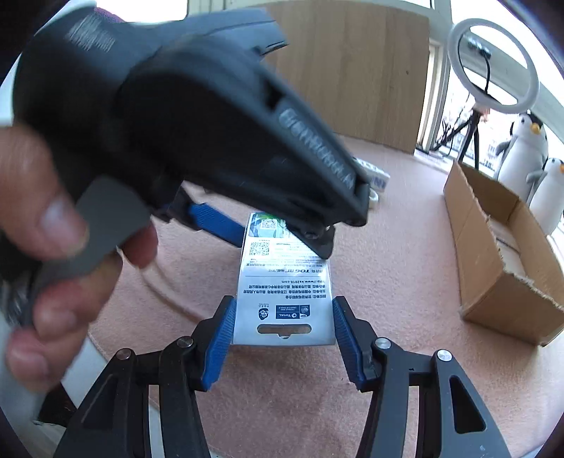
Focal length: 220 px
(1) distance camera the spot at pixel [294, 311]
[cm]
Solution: 11.4cm.
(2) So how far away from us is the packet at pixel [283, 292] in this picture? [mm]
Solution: 120mm.
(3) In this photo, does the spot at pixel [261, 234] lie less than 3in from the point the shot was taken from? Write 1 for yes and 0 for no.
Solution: 0
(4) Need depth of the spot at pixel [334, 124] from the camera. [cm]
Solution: 48.3cm.
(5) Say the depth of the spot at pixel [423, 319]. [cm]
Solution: 13.8cm.
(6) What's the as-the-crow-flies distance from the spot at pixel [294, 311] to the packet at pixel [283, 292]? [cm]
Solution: 1.2cm.
